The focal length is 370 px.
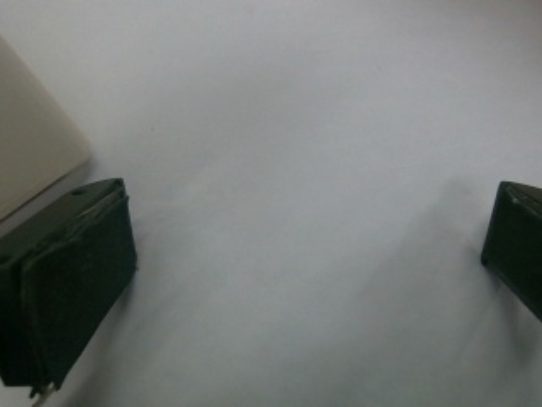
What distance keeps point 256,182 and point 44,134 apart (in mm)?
55

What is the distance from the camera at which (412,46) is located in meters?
0.130

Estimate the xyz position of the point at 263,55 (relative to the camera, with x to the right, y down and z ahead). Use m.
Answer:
(-0.003, -0.051, 0.127)

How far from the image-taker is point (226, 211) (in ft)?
0.339

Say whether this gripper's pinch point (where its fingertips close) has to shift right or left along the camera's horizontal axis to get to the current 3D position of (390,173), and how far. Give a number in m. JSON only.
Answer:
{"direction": "right", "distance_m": 0.027}

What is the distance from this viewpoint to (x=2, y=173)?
3.55 inches

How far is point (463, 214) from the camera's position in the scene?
0.104 m

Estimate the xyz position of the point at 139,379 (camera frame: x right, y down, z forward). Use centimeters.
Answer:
(-3.0, 4.1, 8.6)

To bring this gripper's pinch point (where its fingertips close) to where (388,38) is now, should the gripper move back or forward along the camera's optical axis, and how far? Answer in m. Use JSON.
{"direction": "forward", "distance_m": 0.024}

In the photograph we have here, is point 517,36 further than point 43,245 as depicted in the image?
Yes

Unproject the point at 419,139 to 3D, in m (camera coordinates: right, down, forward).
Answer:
(0.047, -0.020, 0.114)

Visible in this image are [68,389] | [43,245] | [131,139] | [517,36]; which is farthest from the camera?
[517,36]

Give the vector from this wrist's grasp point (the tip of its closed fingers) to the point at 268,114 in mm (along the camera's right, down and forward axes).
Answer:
(-10, -24, 9)

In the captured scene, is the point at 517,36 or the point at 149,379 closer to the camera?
the point at 149,379

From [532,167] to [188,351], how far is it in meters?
0.114

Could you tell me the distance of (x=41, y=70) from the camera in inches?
4.82

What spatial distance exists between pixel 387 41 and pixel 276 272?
93mm

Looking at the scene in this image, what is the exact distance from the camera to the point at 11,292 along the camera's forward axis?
0.055 m

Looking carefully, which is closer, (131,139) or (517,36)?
(131,139)

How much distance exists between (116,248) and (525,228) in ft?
0.281

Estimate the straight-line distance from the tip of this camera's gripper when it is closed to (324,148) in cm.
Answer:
1.5

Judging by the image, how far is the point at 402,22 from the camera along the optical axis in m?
0.135

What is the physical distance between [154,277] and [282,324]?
3.5cm

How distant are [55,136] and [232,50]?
0.209 ft

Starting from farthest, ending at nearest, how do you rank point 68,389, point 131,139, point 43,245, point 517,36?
point 517,36 > point 131,139 > point 68,389 > point 43,245

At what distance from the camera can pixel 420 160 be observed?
0.111 m

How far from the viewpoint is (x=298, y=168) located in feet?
0.358
